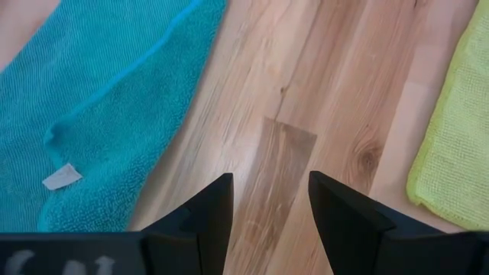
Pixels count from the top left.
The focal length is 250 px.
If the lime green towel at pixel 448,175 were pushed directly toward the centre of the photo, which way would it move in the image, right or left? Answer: left
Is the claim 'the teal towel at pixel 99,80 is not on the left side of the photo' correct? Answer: no
